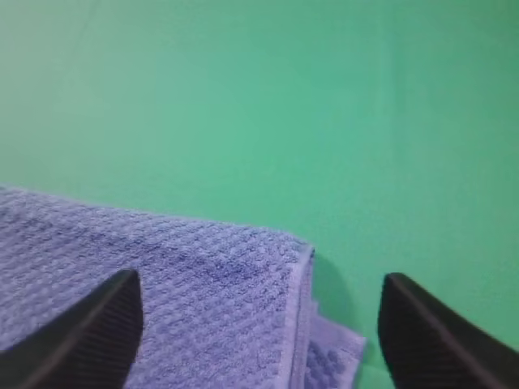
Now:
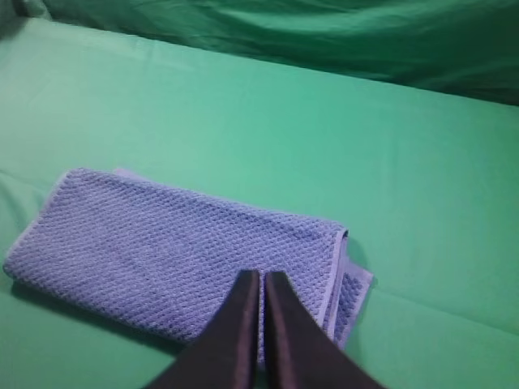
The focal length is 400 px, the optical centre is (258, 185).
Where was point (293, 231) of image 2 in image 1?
[205, 265]
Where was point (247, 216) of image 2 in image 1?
[111, 240]
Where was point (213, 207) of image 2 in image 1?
[42, 225]
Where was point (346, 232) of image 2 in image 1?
[311, 254]
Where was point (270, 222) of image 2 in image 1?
[158, 249]
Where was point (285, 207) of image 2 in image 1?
[194, 201]
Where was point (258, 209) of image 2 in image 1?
[134, 219]
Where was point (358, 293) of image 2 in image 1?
[337, 384]
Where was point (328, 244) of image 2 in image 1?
[275, 293]
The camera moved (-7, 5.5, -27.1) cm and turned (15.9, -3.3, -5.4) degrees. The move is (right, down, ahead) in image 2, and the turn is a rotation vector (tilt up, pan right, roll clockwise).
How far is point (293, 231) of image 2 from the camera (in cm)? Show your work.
Same point in image 1: (205, 265)
Lens distortion: small
With the camera's turn undone = (205, 265) rotated by (-15.9, 3.3, 5.4) degrees = (211, 384)
Shift in y = 384 − 231 = 153 px
Pixels from centre = 384 − 185 = 199 px
Depth = (focal length × move down − pixels from centre × move ahead) / shift = (400 × 5.5 − 199 × (-27.1)) / 153 = (2200 − (-5392.9)) / 153 = 7592.9 / 153 = 49.6 cm
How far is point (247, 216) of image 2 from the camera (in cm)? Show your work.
Same point in image 1: (111, 240)
Lens distortion: small
With the camera's turn undone = (111, 240) rotated by (-15.9, 3.3, 5.4) degrees = (117, 344)
Shift in x = 117 − 247 = -130 px
Pixels from centre = 117 − 258 = -141 px
Depth = (focal length × move right − pixels from centre × move ahead) / shift = (400 × (-7) − (-141) × (-27.1)) / (-130) = (-2800 − 3821.1) / (-130) = -6621.1 / (-130) = 50.9 cm
